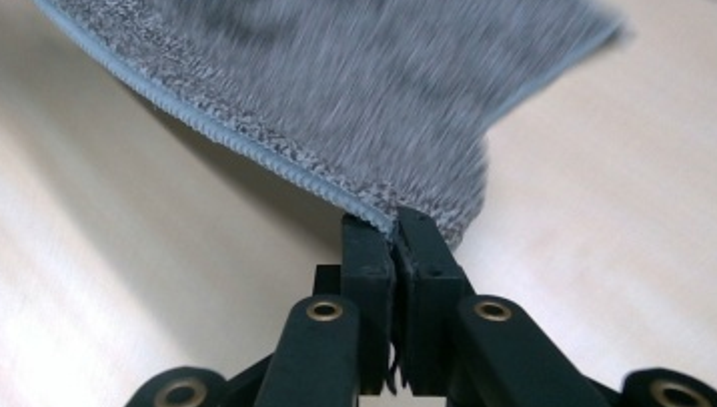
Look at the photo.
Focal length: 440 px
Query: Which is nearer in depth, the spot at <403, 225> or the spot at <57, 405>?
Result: the spot at <403, 225>
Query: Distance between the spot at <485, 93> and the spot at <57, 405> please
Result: around 20.6 centimetres
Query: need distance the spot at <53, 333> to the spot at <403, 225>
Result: around 13.3 centimetres
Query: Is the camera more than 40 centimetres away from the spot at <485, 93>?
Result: no
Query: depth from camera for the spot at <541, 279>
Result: around 17.9 centimetres
